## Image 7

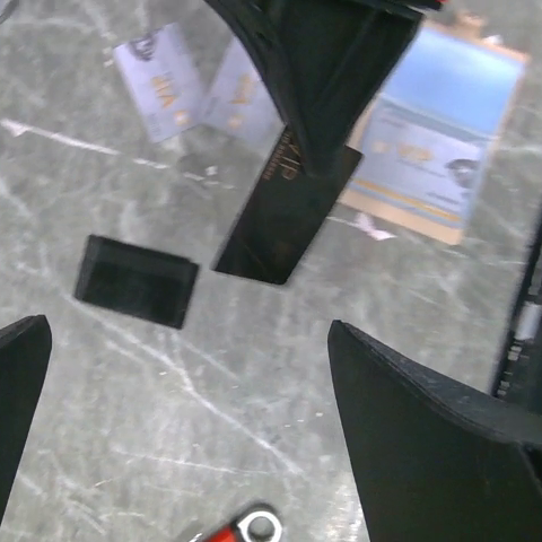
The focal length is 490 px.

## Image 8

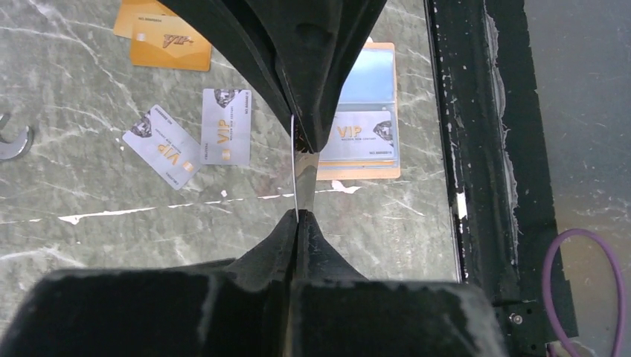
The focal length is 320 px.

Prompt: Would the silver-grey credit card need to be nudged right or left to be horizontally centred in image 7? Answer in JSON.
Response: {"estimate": "right"}

